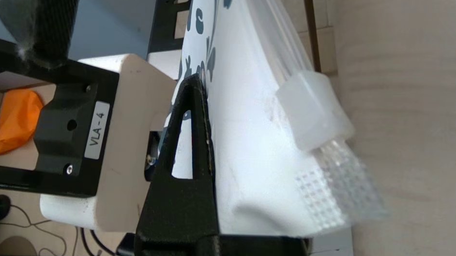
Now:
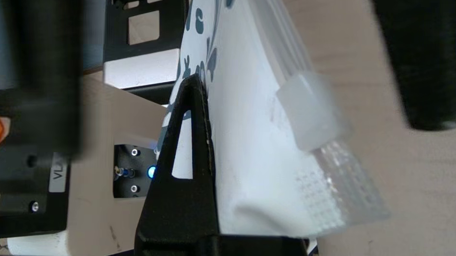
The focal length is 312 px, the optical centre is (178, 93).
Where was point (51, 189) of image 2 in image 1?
[86, 154]
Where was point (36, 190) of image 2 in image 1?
[72, 153]
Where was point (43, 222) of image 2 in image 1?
[75, 185]
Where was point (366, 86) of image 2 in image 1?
[428, 89]
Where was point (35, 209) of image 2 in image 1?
[69, 172]
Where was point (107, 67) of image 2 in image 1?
[151, 58]
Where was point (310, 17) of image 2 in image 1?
[370, 13]
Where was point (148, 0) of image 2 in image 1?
out of view
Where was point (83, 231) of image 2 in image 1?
[112, 201]
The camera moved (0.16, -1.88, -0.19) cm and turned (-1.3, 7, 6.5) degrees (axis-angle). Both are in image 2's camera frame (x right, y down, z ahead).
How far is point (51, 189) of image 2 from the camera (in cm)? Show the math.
Match in image 1: (86, 154)
Lens distortion: small
With the camera's turn undone = (86, 154) rotated by (1.3, -7, -6.5) degrees = (51, 162)
Disparity in y = 162 - 189 = -27 px
Pixels from centre = 162 - 93 = 69 px
Depth = (focal length · move down - pixels from centre · move ahead) / disparity = (312 · (-1.88) - 69 · (-0.19)) / (-27) = (-586.56 - (-13.11)) / (-27) = -573.45 / (-27) = 21.2 cm
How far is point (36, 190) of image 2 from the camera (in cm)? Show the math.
Match in image 1: (72, 153)
Lens distortion: small
With the camera's turn undone = (72, 153) rotated by (1.3, -7, -6.5) degrees = (36, 163)
Disparity in y = 163 - 190 = -27 px
Pixels from centre = 163 - 93 = 70 px
Depth = (focal length · move down - pixels from centre · move ahead) / disparity = (312 · (-1.88) - 70 · (-0.19)) / (-27) = (-586.56 - (-13.3)) / (-27) = -573.26 / (-27) = 21.2 cm
